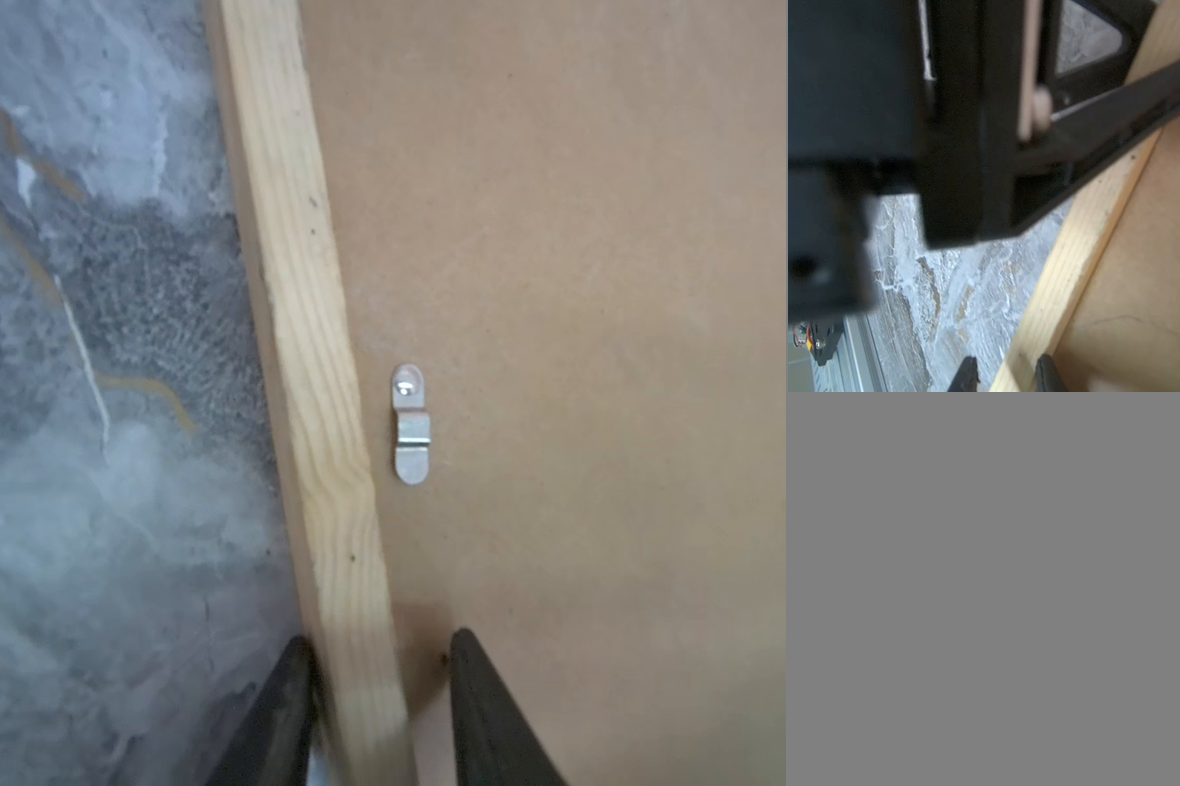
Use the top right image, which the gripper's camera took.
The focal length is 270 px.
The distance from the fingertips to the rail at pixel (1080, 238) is 5.1 cm.
